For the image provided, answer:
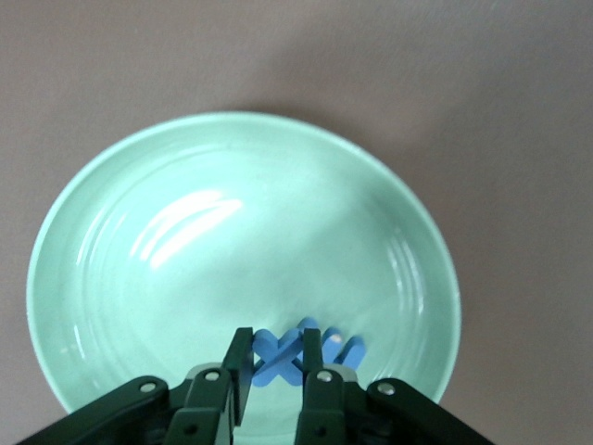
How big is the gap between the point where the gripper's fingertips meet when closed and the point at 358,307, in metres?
0.050

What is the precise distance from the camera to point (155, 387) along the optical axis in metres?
0.110

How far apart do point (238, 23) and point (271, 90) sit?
3.1 cm

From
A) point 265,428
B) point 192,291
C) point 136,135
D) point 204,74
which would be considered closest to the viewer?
point 136,135

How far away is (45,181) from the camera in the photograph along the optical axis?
0.178 meters

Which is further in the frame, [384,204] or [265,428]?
[265,428]

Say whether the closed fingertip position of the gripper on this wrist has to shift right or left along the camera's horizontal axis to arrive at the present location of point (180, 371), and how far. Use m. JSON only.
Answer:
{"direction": "left", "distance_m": 0.056}

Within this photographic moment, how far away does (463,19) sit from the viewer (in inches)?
6.00

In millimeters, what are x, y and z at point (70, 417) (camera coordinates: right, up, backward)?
(-62, -52, -96)

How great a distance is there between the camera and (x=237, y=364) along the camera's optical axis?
0.130m

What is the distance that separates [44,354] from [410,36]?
0.225 metres

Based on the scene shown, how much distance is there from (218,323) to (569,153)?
0.625 feet

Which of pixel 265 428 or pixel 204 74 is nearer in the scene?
pixel 204 74

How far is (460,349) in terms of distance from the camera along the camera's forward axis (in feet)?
0.637

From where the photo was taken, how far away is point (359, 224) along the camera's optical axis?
17.1 cm

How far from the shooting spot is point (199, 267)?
182 mm

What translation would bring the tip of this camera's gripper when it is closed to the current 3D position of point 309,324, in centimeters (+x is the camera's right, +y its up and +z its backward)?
(1.6, 1.2, -2.1)

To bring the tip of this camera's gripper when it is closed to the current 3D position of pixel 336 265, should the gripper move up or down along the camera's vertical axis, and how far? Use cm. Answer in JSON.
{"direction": "up", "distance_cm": 4.3}

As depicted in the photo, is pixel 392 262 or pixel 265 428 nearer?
pixel 392 262

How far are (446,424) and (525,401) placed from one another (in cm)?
14.8

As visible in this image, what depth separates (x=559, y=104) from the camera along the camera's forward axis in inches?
6.30

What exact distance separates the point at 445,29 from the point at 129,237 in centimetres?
17.4

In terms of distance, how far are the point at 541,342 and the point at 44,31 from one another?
0.947 ft

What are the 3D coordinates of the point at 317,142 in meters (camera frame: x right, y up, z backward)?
(0.007, 0.034, -0.144)

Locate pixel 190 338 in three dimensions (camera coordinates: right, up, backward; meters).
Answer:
(-0.059, -0.061, -0.193)

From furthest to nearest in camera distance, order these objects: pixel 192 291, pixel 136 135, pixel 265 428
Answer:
pixel 265 428 → pixel 192 291 → pixel 136 135

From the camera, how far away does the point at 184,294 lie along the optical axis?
18.6 cm
